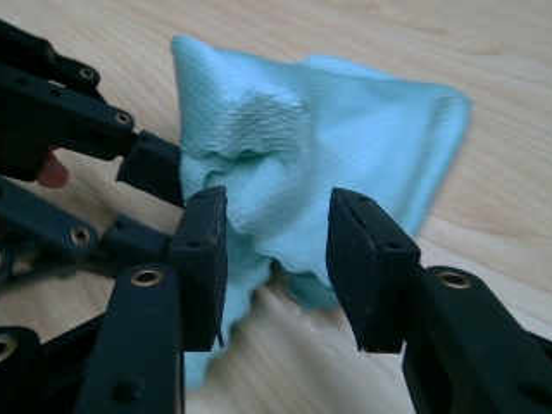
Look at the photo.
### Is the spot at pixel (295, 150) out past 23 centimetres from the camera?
No.

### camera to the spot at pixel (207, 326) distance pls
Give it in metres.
0.073 metres.

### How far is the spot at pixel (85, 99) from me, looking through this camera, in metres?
0.126 metres.

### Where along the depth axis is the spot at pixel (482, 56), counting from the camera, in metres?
0.215 metres.

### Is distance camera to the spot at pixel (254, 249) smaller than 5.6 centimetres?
No.

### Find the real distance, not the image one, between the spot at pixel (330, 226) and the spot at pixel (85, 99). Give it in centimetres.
9.6 centimetres.

